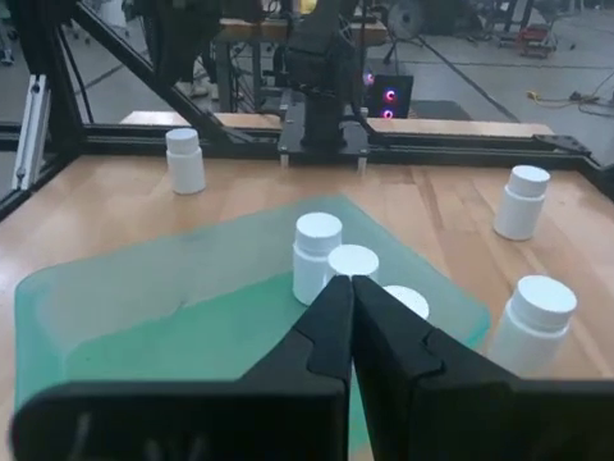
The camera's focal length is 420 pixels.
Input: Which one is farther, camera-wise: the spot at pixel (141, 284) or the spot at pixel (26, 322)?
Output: the spot at pixel (141, 284)
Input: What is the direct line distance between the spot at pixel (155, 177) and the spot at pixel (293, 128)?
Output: 8.1 inches
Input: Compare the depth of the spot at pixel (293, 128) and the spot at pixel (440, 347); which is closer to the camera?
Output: the spot at pixel (440, 347)
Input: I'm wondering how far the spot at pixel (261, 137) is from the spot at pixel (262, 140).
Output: 0.3 inches
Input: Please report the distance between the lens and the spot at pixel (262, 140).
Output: 23.7 inches
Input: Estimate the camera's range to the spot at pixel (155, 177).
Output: 21.6 inches
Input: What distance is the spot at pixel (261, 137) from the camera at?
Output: 23.9 inches
